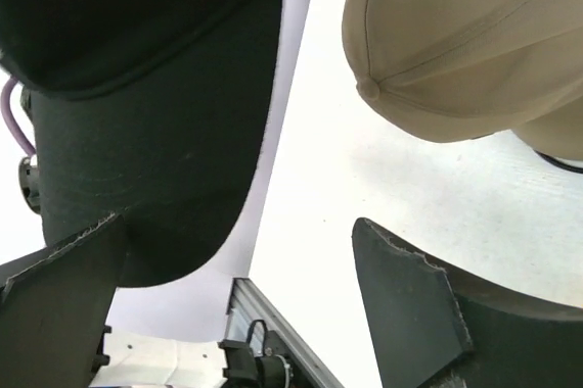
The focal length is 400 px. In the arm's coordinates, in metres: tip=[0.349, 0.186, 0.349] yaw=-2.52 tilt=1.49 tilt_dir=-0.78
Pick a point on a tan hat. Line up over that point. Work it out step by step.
Tan hat: pixel (463, 19)
Where the gripper would land: (239, 224)
Error right in the image ~ 0.045 m
Error up in the image ~ 0.115 m
Image right, in the arm's axes = (cos(yaw), sin(yaw)) = (cos(-2.52), sin(-2.52)) = (-0.813, -0.582)
Image up, in the arm's axes = (-sin(yaw), cos(yaw)) = (0.582, -0.813)
Move = error right * image right + error up * image up = 0.045 * (-0.813, -0.582) + 0.115 * (0.582, -0.813) = (0.030, -0.120) m
New position = tip + move = (0.349, 0.186) + (0.030, -0.120) = (0.379, 0.066) m
Length of the move = sqrt(0.030**2 + (-0.120)**2) = 0.124 m
Lined up before the move (within 0.02 m)? 0.124 >= 0.02, so no
